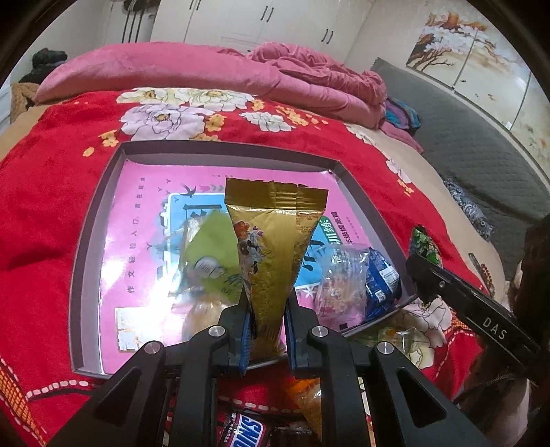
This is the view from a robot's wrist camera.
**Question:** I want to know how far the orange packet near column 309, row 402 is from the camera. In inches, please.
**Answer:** 4.0

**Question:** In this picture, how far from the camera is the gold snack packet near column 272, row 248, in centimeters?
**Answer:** 8.0

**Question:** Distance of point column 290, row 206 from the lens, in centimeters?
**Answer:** 8.0

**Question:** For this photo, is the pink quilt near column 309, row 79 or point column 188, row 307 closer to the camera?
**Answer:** point column 188, row 307

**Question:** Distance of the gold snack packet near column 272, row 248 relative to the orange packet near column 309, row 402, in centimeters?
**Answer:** 10.6

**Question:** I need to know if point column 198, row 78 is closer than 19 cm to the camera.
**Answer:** No.

